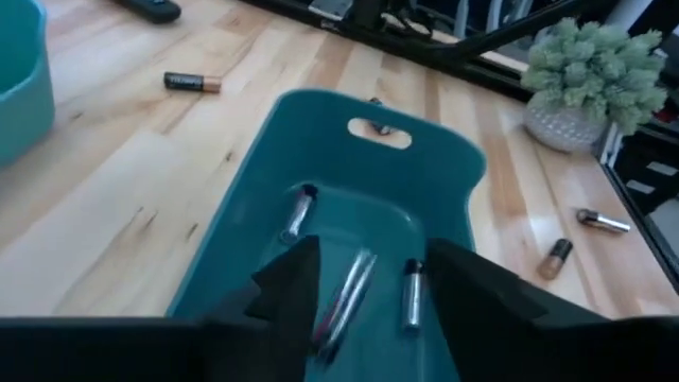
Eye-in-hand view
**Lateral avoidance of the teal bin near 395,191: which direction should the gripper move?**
left

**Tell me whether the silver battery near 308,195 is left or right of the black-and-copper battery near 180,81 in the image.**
right

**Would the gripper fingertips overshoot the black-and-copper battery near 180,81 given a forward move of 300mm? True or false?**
True.

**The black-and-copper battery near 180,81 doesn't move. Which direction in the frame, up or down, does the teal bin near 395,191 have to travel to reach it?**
up

